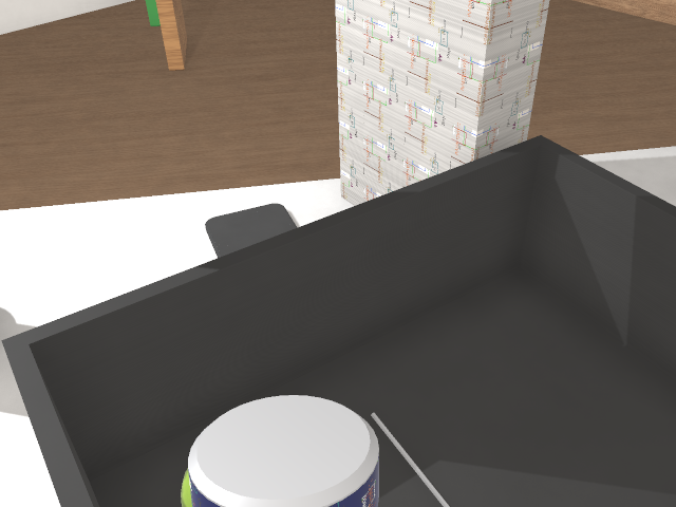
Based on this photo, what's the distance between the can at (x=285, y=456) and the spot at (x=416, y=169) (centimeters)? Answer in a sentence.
It comes to 30.9 cm.

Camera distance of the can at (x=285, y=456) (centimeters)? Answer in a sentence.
It's about 29.1 cm away.

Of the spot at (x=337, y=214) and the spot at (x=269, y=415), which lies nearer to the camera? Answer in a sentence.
I'd say the spot at (x=269, y=415).

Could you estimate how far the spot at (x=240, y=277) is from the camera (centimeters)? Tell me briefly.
39.2 cm, roughly.

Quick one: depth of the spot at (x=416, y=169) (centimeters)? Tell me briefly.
54.3 cm from the camera.

